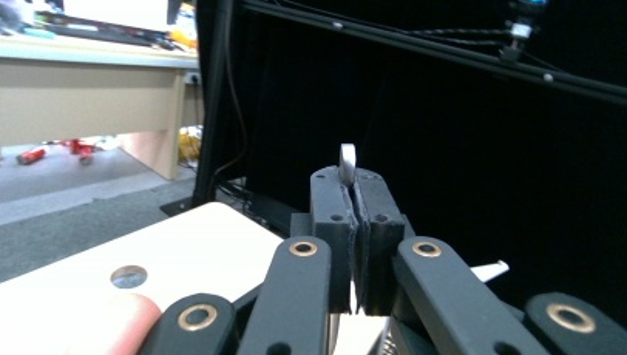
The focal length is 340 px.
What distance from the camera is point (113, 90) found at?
1561 mm

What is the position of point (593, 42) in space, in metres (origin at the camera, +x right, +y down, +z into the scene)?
(0.731, -0.352, 0.863)

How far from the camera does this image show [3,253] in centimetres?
127.0

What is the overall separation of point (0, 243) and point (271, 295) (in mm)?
1771

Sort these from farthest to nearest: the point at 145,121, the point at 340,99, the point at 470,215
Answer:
the point at 145,121 → the point at 340,99 → the point at 470,215

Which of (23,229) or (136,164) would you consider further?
(136,164)

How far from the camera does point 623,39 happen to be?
833 mm

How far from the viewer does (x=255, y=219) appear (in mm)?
1786

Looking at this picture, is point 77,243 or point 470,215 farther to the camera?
point 77,243

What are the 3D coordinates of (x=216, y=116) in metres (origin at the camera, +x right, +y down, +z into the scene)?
(-0.438, -0.277, 1.524)

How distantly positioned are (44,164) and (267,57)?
4.795 feet

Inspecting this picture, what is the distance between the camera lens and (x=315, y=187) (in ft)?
0.322

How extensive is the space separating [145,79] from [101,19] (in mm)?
413

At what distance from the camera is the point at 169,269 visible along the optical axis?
50.3 cm

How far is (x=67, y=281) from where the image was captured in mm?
440

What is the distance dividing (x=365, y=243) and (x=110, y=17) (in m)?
2.139

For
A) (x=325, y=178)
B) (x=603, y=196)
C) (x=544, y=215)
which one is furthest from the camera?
(x=544, y=215)

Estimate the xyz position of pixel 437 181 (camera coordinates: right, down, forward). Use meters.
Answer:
(0.433, 0.013, 1.162)

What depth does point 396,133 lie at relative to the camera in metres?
1.211

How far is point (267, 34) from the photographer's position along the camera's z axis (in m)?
1.410

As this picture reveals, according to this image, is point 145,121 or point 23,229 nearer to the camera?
point 23,229

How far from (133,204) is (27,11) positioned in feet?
3.029

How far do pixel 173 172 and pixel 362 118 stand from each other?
1.318 m
